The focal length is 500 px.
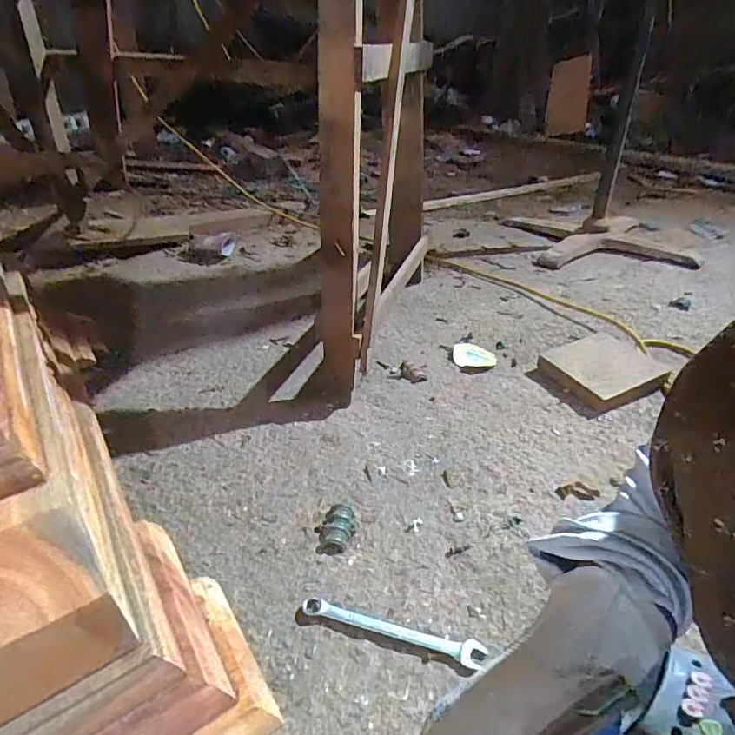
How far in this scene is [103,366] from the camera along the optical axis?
2.697 feet

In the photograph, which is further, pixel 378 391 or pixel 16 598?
pixel 378 391

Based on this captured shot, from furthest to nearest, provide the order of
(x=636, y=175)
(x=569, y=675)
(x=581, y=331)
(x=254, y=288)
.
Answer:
(x=636, y=175) > (x=254, y=288) > (x=581, y=331) > (x=569, y=675)

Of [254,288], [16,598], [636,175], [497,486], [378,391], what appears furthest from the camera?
[636,175]

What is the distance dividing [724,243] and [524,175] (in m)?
0.930

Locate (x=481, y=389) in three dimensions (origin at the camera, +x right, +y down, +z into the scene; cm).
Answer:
(18.9, 3.7, 83.4)

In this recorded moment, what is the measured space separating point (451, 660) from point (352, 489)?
0.228 m

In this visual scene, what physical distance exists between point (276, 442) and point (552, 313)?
66.8 centimetres

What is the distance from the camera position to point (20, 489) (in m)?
0.344

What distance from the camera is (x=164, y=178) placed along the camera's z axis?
2.089 m

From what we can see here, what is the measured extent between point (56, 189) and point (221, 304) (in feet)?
1.738

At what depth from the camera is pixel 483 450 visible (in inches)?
27.89

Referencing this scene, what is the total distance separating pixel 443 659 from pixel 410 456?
0.273 meters

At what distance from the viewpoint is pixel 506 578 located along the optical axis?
54.0 cm

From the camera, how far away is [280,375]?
0.878 m

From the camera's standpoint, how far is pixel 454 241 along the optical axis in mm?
1430

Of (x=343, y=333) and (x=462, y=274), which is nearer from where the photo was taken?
(x=343, y=333)

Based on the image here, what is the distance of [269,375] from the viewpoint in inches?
34.19

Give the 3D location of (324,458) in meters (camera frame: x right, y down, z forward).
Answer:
(-0.058, 0.122, 0.678)

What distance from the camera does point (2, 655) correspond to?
30.6 centimetres

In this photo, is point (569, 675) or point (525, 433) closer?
point (569, 675)

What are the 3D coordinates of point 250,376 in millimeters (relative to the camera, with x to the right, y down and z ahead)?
(-196, 15, 847)

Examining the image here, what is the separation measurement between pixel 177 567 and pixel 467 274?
983mm
